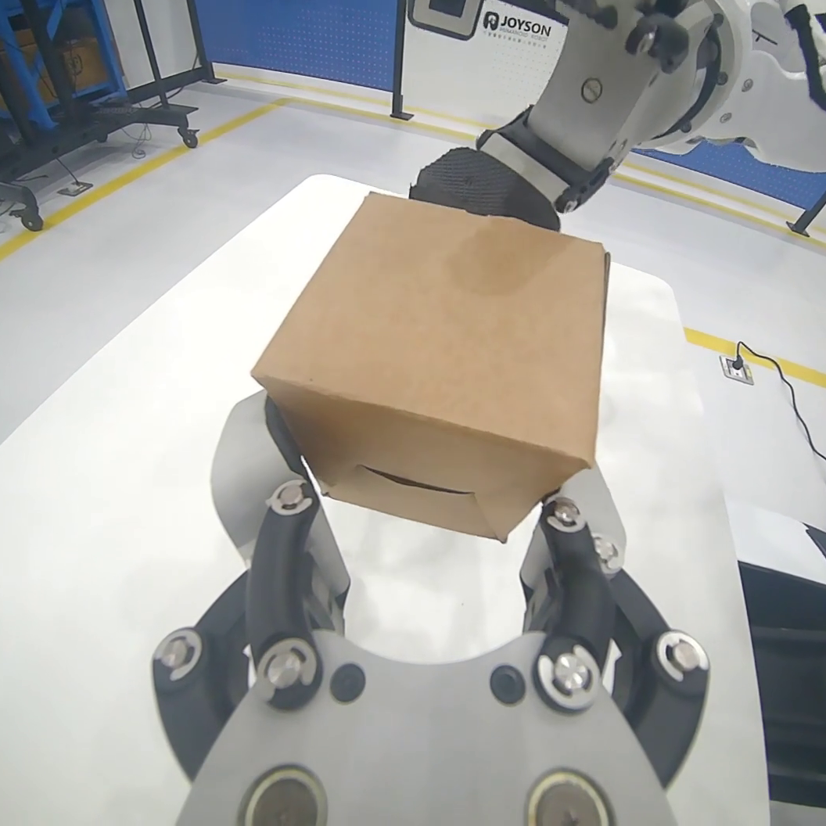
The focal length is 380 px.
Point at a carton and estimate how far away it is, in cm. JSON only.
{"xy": [454, 345], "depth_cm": 9.4}
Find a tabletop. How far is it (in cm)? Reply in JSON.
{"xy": [70, 508], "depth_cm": 24.7}
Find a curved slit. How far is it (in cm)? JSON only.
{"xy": [414, 479], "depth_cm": 11.0}
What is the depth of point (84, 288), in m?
1.231
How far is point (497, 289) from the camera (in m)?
0.107
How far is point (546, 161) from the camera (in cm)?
16.3
